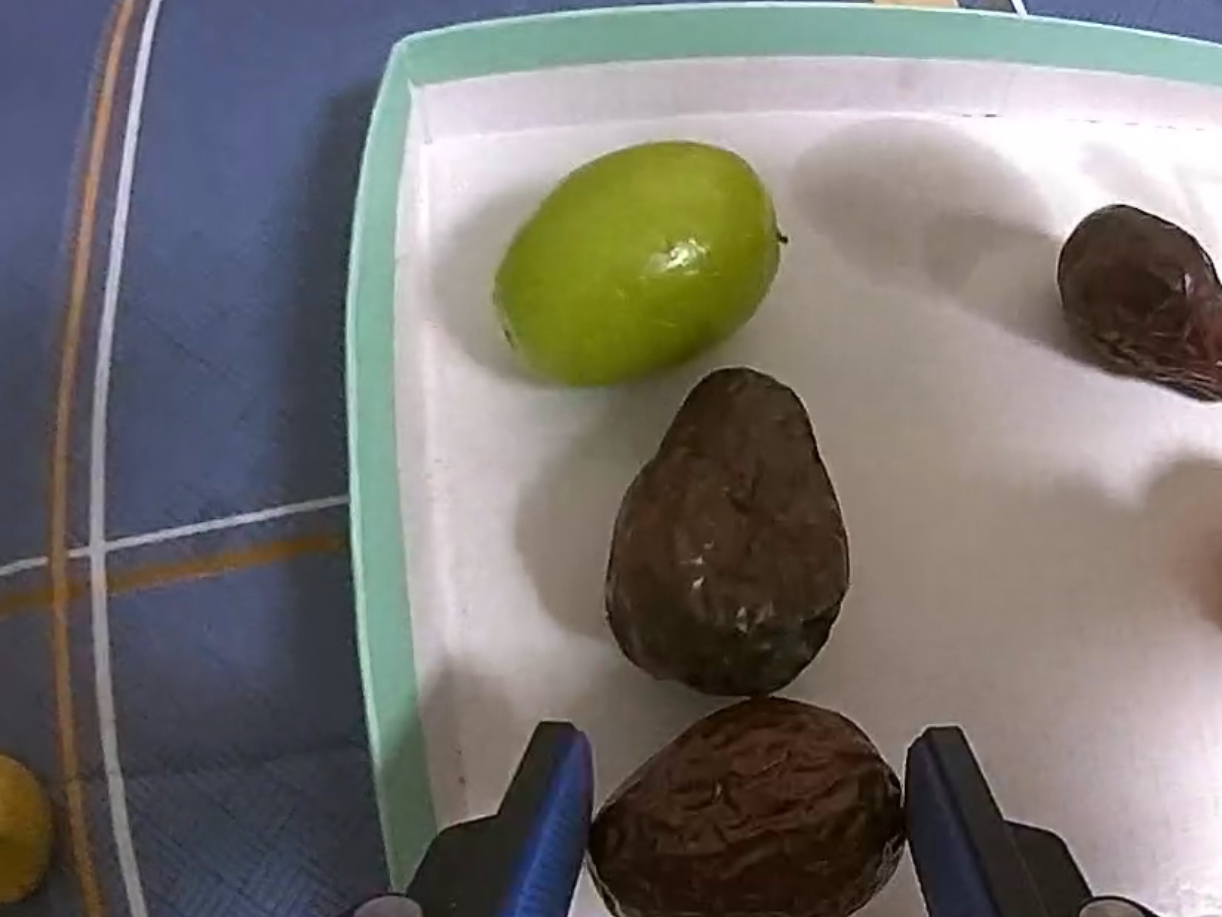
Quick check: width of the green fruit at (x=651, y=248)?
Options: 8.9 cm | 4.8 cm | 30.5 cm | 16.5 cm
4.8 cm
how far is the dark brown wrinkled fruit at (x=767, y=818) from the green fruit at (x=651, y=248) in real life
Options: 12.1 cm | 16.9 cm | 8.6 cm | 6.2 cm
8.6 cm
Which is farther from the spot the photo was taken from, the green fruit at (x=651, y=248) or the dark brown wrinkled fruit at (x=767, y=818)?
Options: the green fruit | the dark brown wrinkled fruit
the green fruit
